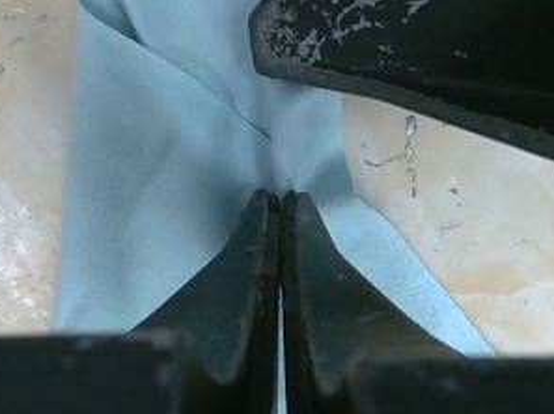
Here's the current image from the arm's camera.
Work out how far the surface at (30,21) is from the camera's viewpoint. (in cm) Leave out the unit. 14.1
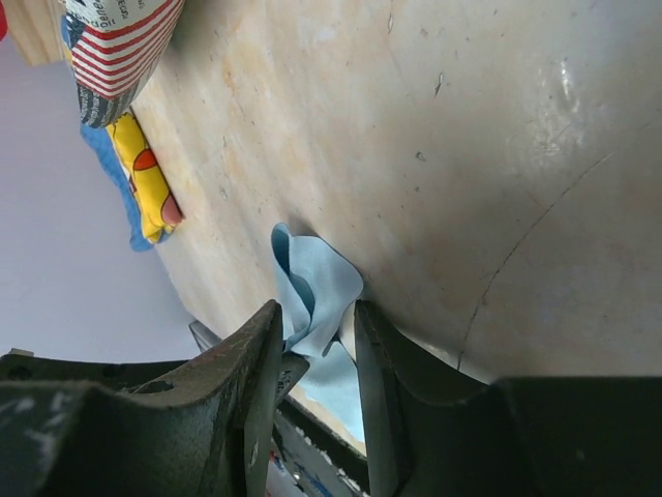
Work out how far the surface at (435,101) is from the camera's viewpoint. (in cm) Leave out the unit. 8.5
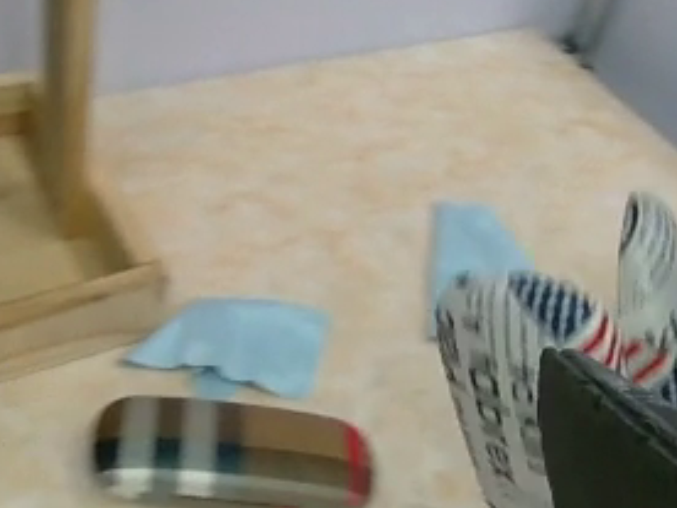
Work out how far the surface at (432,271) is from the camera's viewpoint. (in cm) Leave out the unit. 71.3
